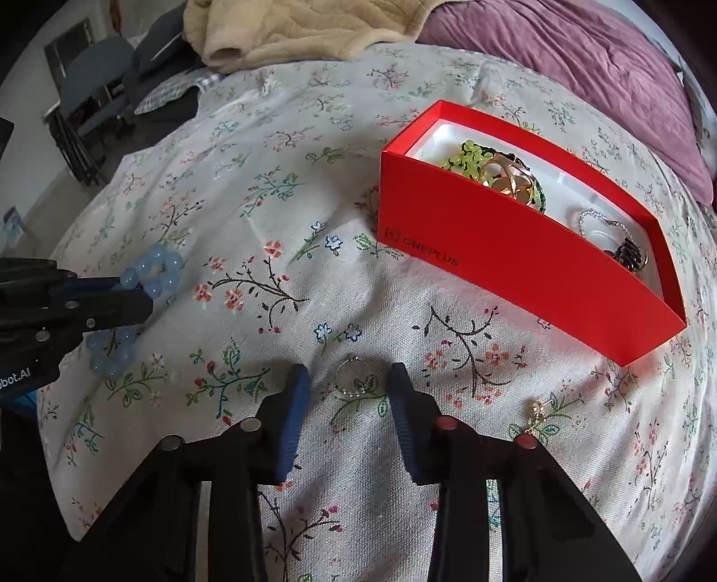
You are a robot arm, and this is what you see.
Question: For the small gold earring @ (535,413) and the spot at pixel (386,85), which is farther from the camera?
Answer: spot at pixel (386,85)

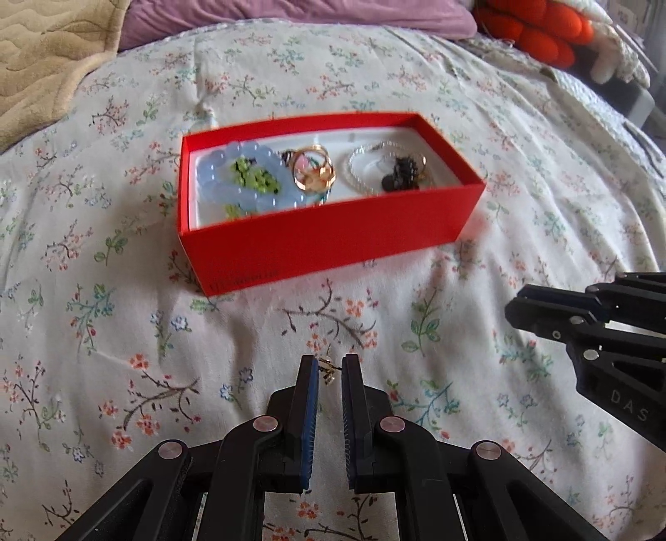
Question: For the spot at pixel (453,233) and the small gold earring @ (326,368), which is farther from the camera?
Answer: spot at pixel (453,233)

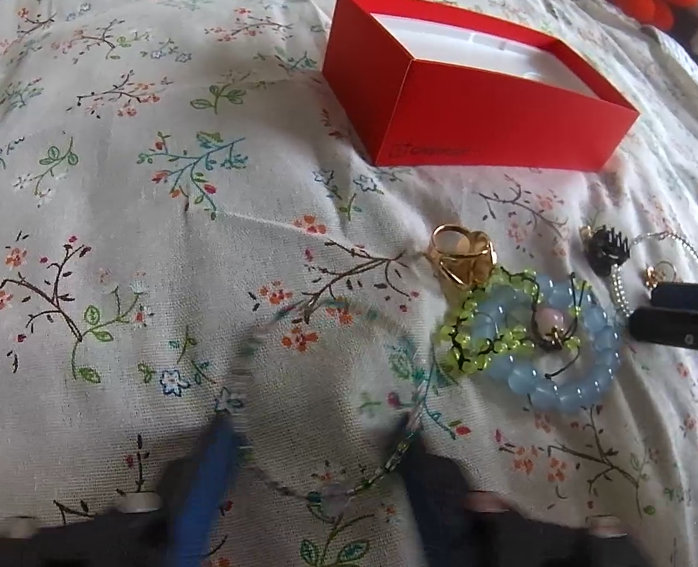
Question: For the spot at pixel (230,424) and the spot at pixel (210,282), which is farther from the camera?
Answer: spot at pixel (210,282)

